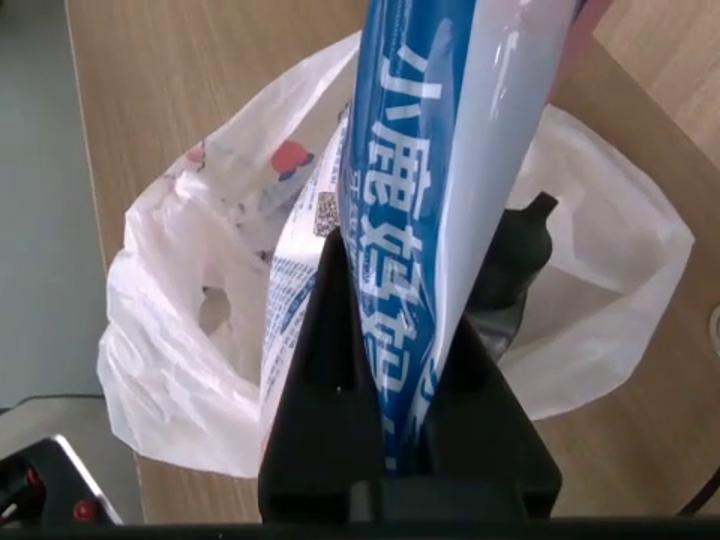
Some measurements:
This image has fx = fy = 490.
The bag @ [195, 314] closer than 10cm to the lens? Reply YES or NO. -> NO.
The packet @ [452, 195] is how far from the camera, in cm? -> Approximately 6.3cm.
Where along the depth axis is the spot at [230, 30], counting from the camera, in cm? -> It's about 46.3cm away.
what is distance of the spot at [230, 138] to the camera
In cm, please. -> I'd say 33.1cm.
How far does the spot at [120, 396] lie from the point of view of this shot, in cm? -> Approximately 26.5cm.
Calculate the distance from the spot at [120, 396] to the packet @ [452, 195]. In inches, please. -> I'd say 10.3in.
